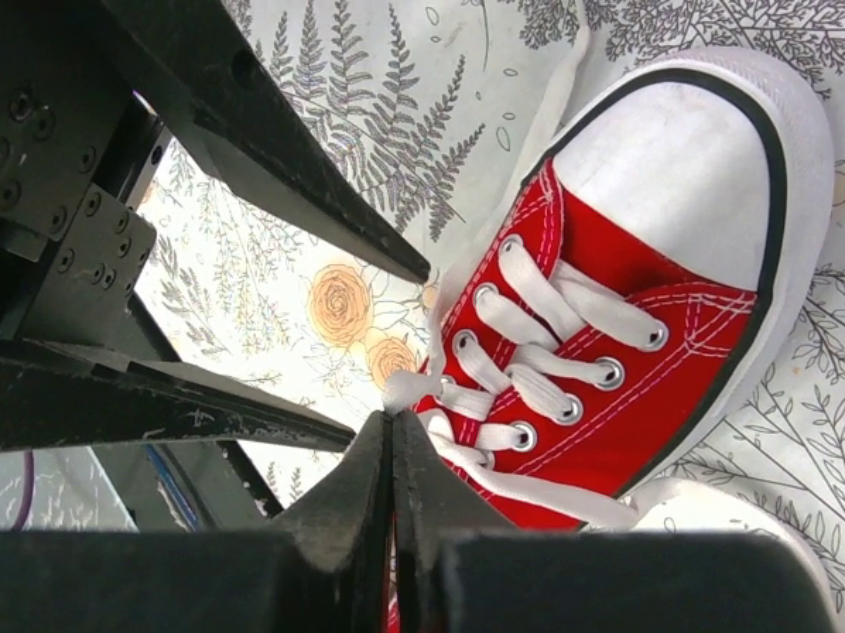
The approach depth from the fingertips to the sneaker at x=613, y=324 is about 0.031 m.
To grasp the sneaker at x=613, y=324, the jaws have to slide right.
